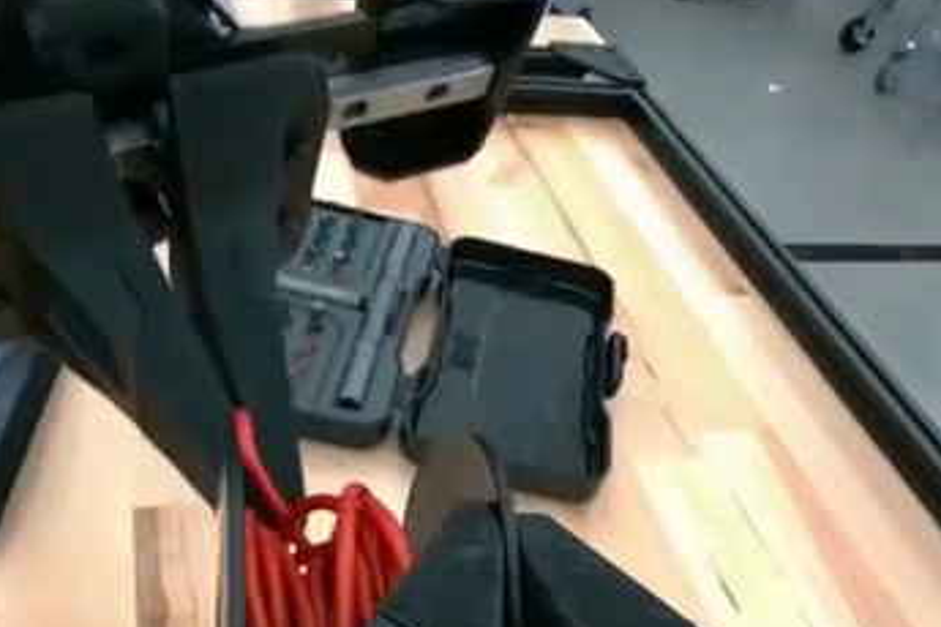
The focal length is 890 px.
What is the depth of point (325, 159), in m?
0.547
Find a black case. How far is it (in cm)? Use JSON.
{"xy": [514, 385], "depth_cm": 42.3}
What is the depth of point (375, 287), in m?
0.434
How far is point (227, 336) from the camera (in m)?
0.146
